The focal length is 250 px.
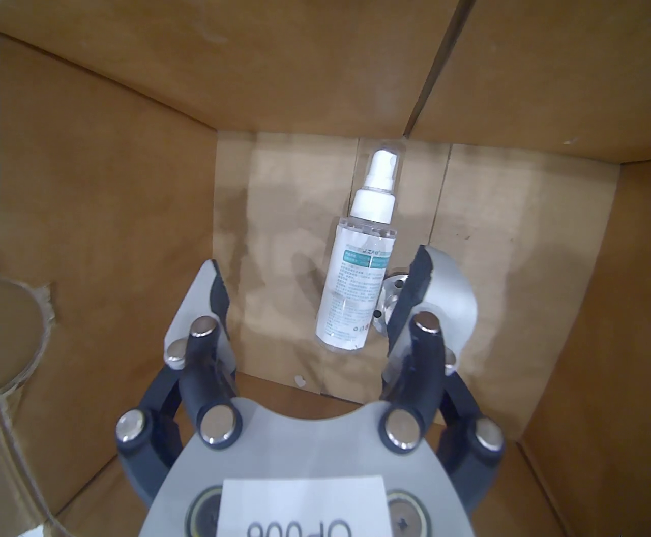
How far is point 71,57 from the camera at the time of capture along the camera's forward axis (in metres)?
0.09

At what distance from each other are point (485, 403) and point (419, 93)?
0.23m

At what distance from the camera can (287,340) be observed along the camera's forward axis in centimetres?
21.8

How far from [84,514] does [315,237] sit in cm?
20.9

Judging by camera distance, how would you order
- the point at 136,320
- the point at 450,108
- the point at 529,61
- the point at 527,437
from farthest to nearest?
the point at 527,437
the point at 136,320
the point at 450,108
the point at 529,61

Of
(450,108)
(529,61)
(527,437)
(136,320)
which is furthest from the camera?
(527,437)

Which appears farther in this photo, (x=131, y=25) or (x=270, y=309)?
(x=270, y=309)

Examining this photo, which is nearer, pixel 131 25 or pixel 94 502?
pixel 131 25

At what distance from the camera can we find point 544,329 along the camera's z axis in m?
0.17

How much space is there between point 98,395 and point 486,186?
0.893 feet

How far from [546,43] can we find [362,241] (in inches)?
4.37

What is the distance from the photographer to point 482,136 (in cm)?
13.7

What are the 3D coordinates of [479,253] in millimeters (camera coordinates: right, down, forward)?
(121, -8, 169)

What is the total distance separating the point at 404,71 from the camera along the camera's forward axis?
85 mm

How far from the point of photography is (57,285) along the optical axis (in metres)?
0.11

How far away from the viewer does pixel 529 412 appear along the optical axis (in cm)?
18.1

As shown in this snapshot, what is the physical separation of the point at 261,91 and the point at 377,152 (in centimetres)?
7.5

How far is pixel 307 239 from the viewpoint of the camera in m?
0.20

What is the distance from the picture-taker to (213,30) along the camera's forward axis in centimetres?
7.4

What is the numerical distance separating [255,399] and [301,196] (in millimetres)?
174

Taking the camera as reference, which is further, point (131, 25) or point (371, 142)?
point (371, 142)

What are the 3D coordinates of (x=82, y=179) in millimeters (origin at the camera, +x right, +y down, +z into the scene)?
(-104, -39, 107)

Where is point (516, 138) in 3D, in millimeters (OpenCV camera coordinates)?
(120, -74, 131)
